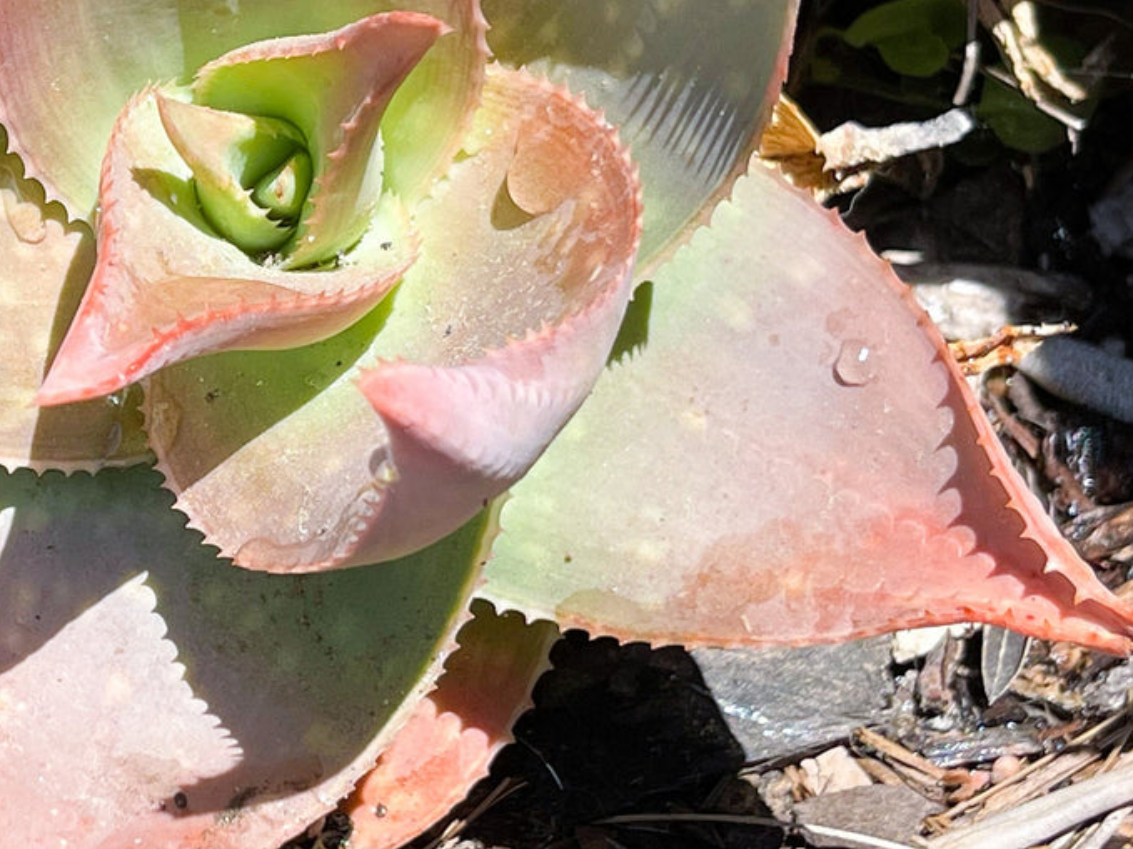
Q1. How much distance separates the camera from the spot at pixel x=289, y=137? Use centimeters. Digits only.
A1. 44.7

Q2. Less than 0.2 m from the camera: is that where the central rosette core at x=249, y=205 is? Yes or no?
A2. no

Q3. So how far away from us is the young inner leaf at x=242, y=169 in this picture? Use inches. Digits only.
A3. 17.5

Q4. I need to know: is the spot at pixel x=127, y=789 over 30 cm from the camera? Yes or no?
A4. yes

